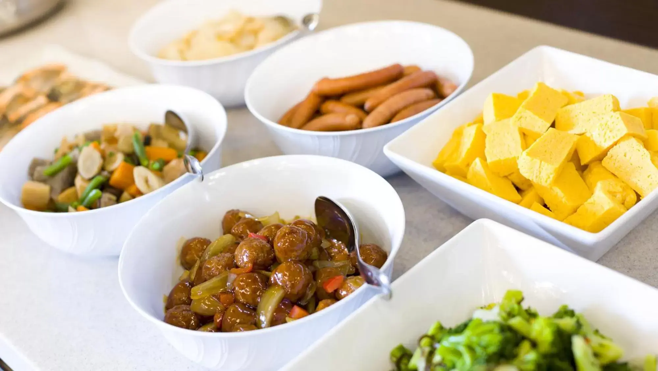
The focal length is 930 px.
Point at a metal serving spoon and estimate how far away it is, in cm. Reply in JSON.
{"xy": [349, 238], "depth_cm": 78.0}
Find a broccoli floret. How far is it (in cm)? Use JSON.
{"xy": [599, 343], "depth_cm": 61.2}
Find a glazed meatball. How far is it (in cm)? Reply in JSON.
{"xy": [292, 279], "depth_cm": 71.0}
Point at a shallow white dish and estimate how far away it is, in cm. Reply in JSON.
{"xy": [347, 62], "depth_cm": 106.6}
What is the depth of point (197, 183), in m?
0.825
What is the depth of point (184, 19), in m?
1.224
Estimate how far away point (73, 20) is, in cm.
144.2
